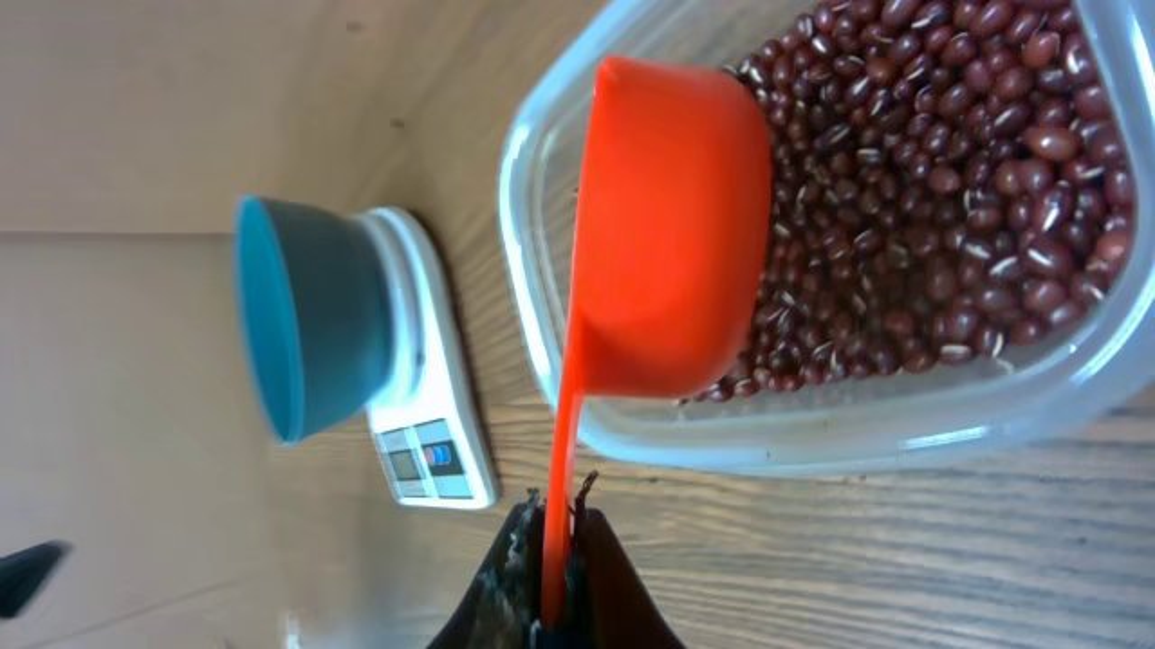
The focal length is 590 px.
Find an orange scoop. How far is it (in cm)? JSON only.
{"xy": [672, 231], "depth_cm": 9.2}
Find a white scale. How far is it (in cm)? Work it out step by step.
Position in the image: (423, 415)
Edges: (371, 211), (445, 507)
Apparent size = sqrt((445 - 371)^2 + (507 - 211)^2) = 305 px
Actual size: about 21.0 cm
Distance = focal length * actual size / apparent size = 590 * 21.0 / 305 = 40.6 cm
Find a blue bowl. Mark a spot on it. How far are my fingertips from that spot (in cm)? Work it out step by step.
Where the fingertips would meet: pixel (571, 536), depth: about 9.5 cm
Blue bowl: pixel (311, 287), depth: about 32.9 cm
Forward = object depth - fingertip depth = 32.9 - 9.5 = 23.4 cm
Right of the fingertips: about -14.7 cm
Down from the fingertips: about -5.4 cm
Straight-line distance = sqrt(forward^2 + right^2 + down^2) = sqrt(23.4^2 + (-14.7)^2 + (-5.4)^2) = 28.2 cm
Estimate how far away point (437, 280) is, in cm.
37.8
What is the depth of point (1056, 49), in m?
0.112
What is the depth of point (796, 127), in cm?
15.5
